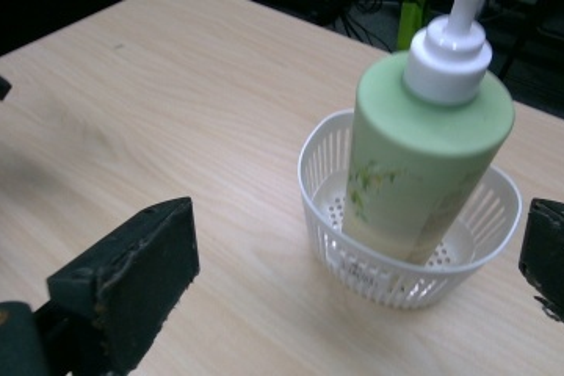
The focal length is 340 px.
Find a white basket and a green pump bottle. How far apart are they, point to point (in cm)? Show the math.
White basket: pixel (325, 227), depth ≈ 23.3 cm
Green pump bottle: pixel (423, 157), depth ≈ 15.4 cm
Difference in the image plane ≈ 6.1 cm
Depth difference = 23.3 - 15.4 = 7.9 cm
Total distance = √(difference in the image plane² + depth difference²) = √(6.1² + 7.9²) = 10.0 cm
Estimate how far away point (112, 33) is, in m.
0.533
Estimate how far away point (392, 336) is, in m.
0.279
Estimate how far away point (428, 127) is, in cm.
15.5
